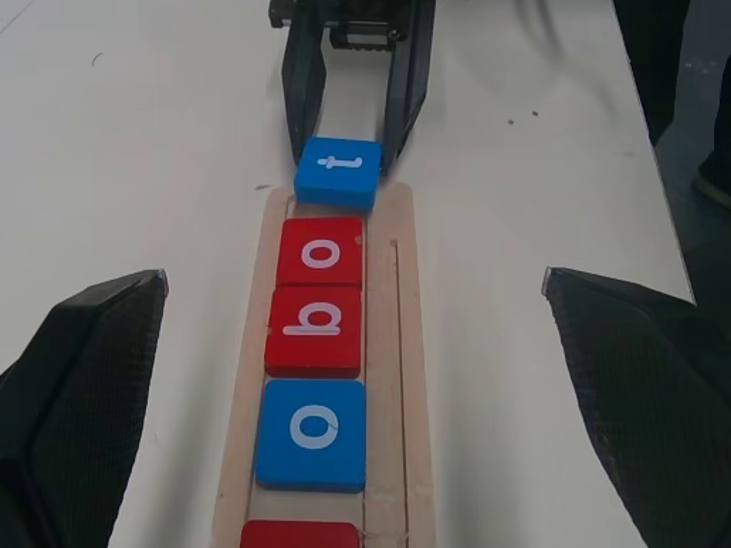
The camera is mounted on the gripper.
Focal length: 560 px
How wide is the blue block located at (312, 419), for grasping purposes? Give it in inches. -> 1.1 in
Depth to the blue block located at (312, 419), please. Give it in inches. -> 6.0 in
